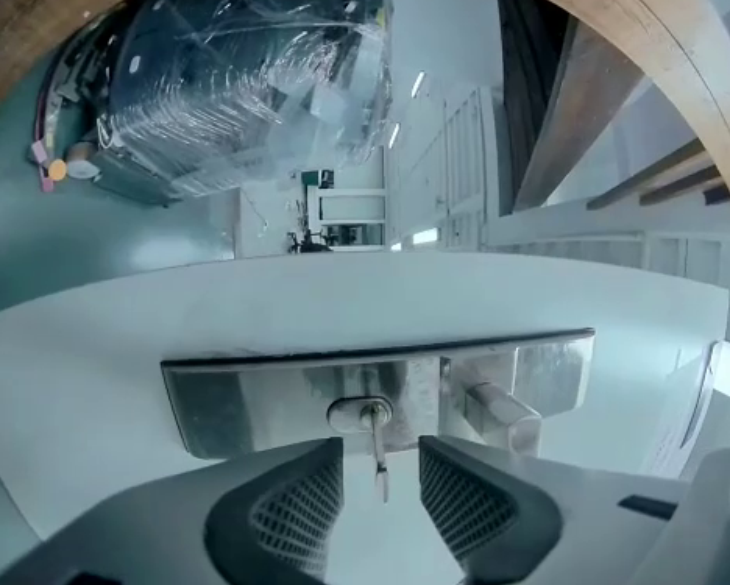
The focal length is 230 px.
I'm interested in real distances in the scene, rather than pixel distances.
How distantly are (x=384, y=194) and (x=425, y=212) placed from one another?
8.030 feet

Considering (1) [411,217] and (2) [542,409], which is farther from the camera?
(1) [411,217]

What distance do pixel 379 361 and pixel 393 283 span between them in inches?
1.84

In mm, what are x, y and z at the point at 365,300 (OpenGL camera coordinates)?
(0, -4, -137)

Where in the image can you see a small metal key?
(378, 454)

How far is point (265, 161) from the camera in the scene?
0.764m

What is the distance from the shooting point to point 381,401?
0.430 ft

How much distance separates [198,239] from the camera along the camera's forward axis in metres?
1.461

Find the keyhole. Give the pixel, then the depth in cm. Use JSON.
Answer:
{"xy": [361, 412], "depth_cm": 12.9}

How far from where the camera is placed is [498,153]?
178.7 centimetres

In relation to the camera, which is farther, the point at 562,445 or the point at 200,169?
the point at 200,169

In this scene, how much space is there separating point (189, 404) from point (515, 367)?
0.219 metres

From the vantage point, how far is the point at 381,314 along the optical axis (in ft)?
0.452

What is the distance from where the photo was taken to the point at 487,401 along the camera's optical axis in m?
0.118

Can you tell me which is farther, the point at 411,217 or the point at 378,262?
the point at 411,217

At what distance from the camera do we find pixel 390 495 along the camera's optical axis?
144mm

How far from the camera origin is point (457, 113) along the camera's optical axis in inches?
95.90

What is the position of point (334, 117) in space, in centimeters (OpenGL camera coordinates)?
(-9.1, 49.6, -60.4)

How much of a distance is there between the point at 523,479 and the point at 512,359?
100 millimetres
